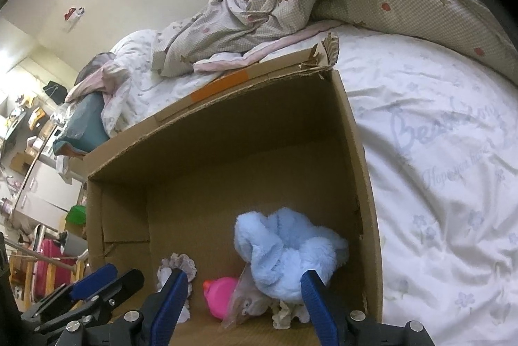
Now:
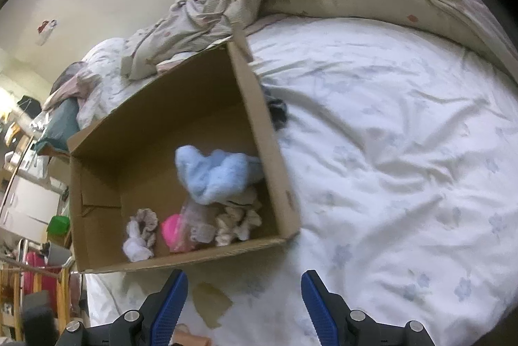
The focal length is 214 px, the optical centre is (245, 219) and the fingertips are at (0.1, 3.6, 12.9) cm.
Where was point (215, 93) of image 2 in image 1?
[287, 128]
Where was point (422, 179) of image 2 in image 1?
[490, 271]
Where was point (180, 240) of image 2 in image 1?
[230, 315]
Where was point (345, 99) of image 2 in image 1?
[428, 155]
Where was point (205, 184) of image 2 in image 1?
[276, 276]
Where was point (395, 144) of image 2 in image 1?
[473, 224]
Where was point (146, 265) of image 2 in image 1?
out of view
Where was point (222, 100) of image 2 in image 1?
[293, 137]
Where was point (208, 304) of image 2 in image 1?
out of view
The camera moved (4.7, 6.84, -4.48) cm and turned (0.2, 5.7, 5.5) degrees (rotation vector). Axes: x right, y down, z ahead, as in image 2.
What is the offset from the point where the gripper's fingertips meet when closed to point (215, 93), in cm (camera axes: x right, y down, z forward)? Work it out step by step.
Same point in image 1: (287, 128)
Lens distortion: too large to triangulate
Depth by eye ~ 22.0 cm
Right of the camera ~ -3.6 cm
Down from the camera ~ -14.9 cm
From the fingertips = (right, down, depth) - fingertips = (-3.6, -14.9, 22.0) - (0.1, 3.6, 12.9) = (-3.7, -18.5, 9.1) cm
Would the fingertips close on that exact spot? no
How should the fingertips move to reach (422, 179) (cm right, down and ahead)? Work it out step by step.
Same point in image 1: (490, 271)
Lens distortion: too large to triangulate
Depth by eye ~ 16.0 cm
Right of the camera ~ 18.1 cm
Down from the camera ~ -4.1 cm
From the fingertips = (right, down, depth) - fingertips = (18.1, -4.1, 16.0) - (0.1, 3.6, 12.9) = (18.0, -7.7, 3.1) cm
Would the fingertips close on that exact spot? no
